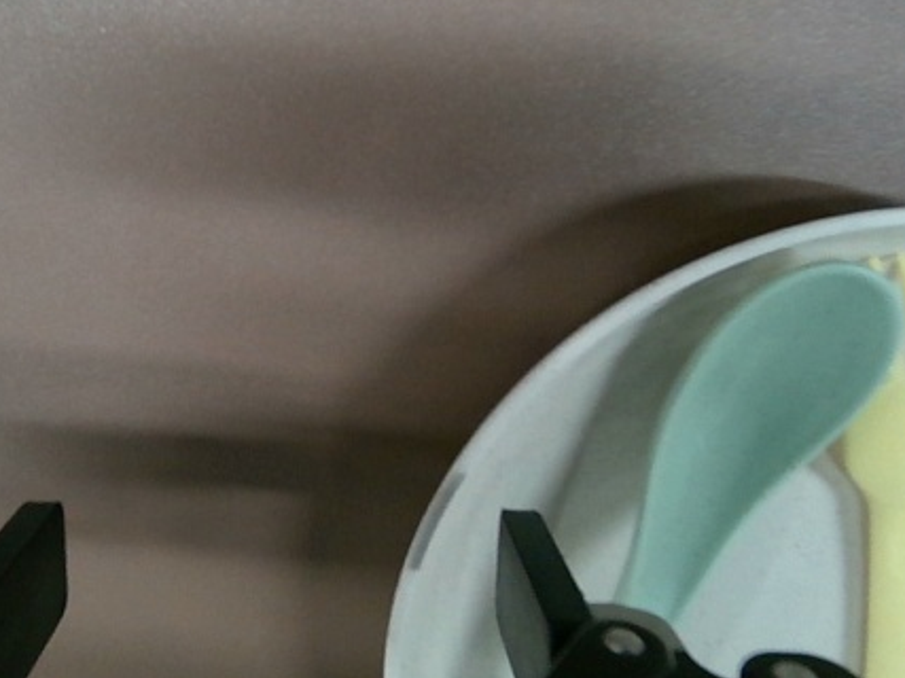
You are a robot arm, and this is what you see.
distance between the spoon at (795, 361) and the plate at (564, 445) (inches) = 2
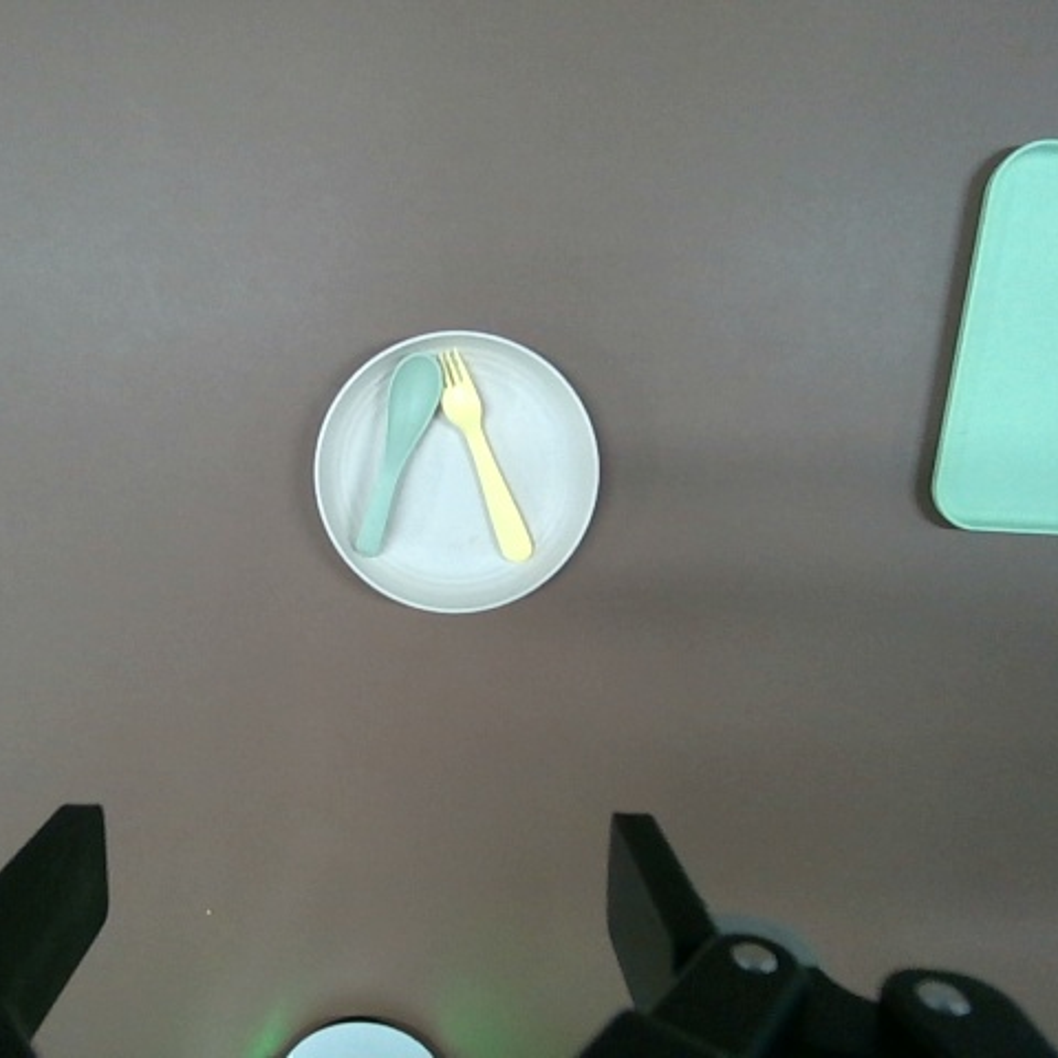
distance between the plate at (437, 563) and the fork at (461, 406) (inches) = 5
